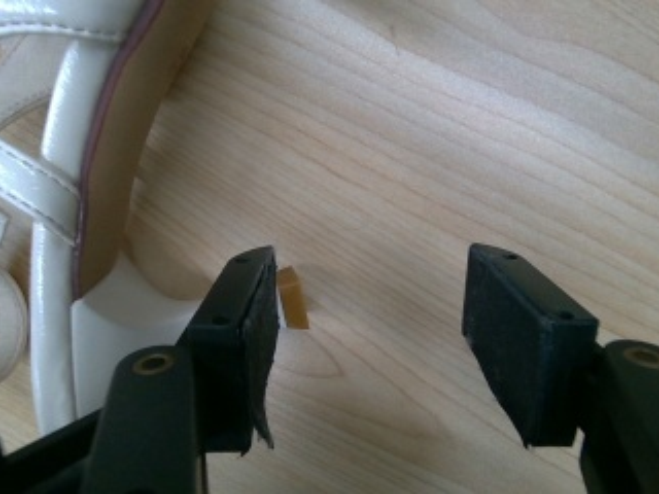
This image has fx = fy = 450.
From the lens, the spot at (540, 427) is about 7.3 cm away.
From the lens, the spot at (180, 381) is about 6.4 cm away.
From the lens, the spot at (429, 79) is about 14.0 cm away.
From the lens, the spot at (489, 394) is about 14.3 cm away.
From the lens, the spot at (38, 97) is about 12.6 cm away.
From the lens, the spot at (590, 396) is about 6.9 cm away.
